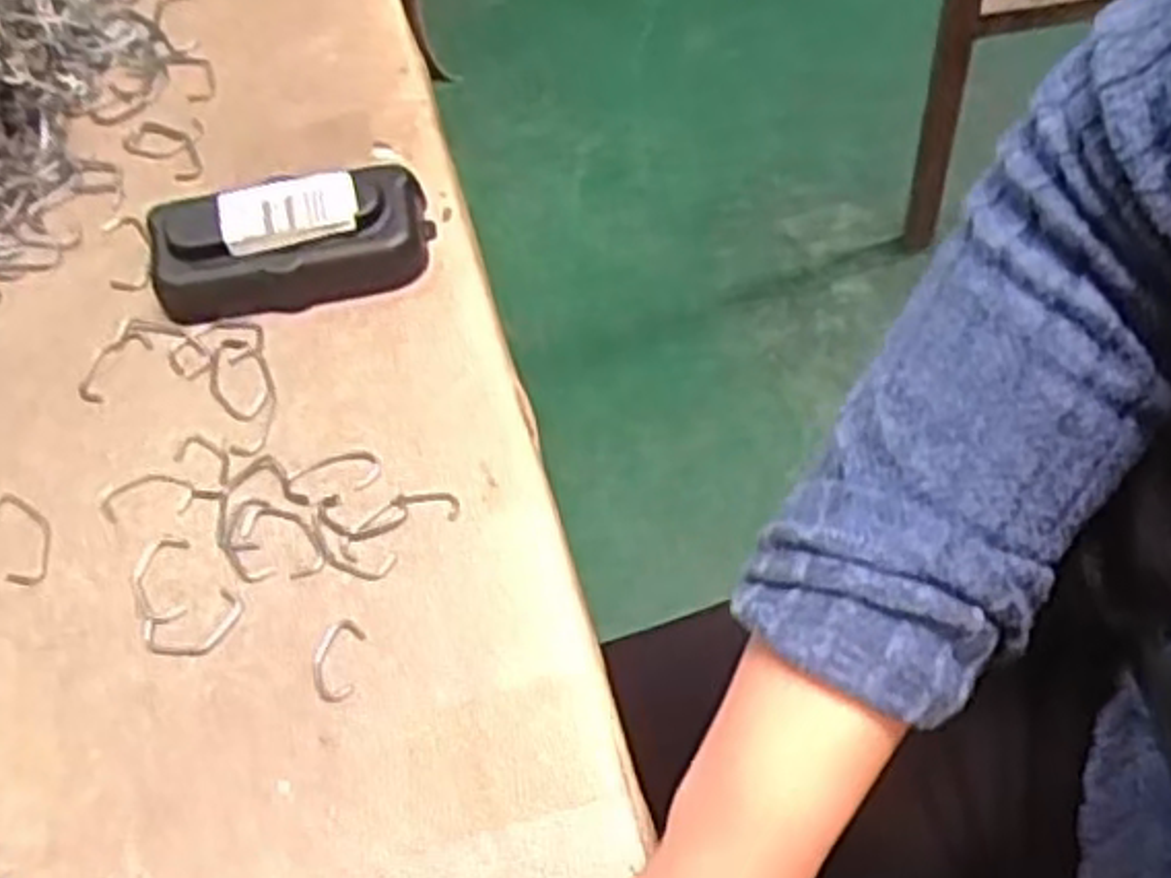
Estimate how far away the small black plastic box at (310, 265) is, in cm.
46.8
